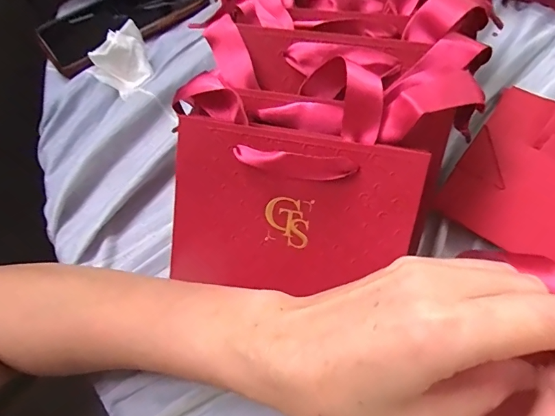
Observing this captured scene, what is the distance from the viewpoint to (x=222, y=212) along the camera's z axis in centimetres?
23.9

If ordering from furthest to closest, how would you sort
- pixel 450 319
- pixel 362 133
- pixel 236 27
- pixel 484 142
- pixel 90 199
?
1. pixel 90 199
2. pixel 484 142
3. pixel 236 27
4. pixel 362 133
5. pixel 450 319

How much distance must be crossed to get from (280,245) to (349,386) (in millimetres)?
105

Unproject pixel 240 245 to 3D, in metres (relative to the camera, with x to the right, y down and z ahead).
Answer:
(-0.022, 0.023, 0.241)

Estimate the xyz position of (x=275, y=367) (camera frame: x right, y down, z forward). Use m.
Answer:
(-0.001, 0.063, 0.159)

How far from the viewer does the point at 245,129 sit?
222 mm

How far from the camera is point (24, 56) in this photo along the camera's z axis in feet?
1.413

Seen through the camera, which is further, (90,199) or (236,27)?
(90,199)

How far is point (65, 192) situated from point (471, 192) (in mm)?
299

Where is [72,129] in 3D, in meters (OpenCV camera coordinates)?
(-0.177, -0.068, 0.347)

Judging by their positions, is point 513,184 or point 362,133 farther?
point 513,184

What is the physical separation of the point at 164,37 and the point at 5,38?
142 mm

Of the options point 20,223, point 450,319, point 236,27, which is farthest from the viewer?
point 20,223

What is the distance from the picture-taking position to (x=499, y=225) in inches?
10.56

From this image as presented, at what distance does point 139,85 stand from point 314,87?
182mm

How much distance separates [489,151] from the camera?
0.279 meters

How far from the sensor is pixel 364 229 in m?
0.227

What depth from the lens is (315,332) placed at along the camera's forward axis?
0.159 metres

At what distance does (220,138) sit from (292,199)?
0.174 feet

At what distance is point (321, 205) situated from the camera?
0.227 metres

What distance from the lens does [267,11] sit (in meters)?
0.245

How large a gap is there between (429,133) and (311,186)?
7.6 centimetres

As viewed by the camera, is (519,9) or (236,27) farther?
(519,9)
